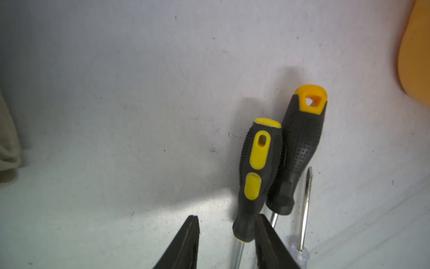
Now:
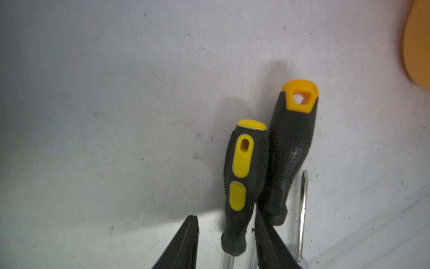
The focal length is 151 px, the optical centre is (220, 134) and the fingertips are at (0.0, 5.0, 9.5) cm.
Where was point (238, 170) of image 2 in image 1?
[255, 162]
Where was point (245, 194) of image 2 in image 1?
[260, 184]
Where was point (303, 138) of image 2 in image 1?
[313, 137]
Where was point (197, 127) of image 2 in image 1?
[216, 123]
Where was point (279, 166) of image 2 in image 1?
[290, 161]
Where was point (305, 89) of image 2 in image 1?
[316, 93]
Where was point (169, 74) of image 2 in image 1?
[194, 73]
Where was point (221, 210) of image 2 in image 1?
[234, 200]
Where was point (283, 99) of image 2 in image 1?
[296, 101]
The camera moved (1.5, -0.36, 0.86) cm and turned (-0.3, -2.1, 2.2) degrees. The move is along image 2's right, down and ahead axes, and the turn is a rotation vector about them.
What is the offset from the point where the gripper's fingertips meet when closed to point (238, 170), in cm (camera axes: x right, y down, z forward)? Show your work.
In image 1: (255, 162)
Lens distortion: small
Corrected for the turn = (255, 162) rotated by (0.3, 2.1, -2.2) degrees = (262, 160)
Shift in x = 262 - 238 = 24 px
Pixels from centre = 262 - 220 = 42 px
Depth = (focal length * move right - pixels from centre * move ahead) / shift = (151 * 1.5 - 42 * 0.86) / 24 = (226.5 - 36.12) / 24 = 190.38 / 24 = 7.9 cm
Right of the camera ~ 0.9 cm
Down from the camera ~ 1.7 cm
Offset = (right, down, depth) - fingertips = (0.9, 1.7, 7.9) - (0.0, 5.0, 9.5) = (0.9, -3.3, -1.6) cm
Would the fingertips close on that exact spot? no
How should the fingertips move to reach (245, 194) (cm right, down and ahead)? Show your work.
In image 1: (260, 184)
Lens distortion: small
Corrected for the turn = (260, 184) rotated by (0.3, 2.1, -2.2) degrees = (268, 182)
Shift in x = 268 - 245 = 23 px
Pixels from centre = 268 - 220 = 48 px
Depth = (focal length * move right - pixels from centre * move ahead) / shift = (151 * 1.5 - 48 * 0.86) / 23 = (226.5 - 41.28) / 23 = 185.22 / 23 = 8.1 cm
Right of the camera ~ 1.3 cm
Down from the camera ~ 3.0 cm
Offset = (right, down, depth) - fingertips = (1.3, 3.0, 8.1) - (0.0, 5.0, 9.5) = (1.3, -2.0, -1.4) cm
Would the fingertips close on that exact spot? no
